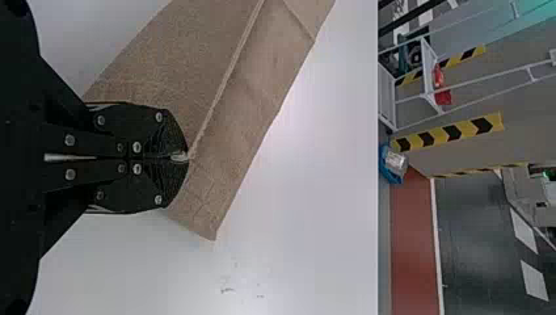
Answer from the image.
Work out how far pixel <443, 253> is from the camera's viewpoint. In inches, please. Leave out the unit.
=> 110
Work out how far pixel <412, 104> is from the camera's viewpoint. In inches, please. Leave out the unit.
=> 96
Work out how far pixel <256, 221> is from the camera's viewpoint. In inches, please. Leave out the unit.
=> 15
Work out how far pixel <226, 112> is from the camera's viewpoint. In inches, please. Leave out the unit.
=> 14
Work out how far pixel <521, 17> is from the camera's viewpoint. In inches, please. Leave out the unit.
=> 81
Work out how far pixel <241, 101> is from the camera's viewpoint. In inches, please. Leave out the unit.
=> 15
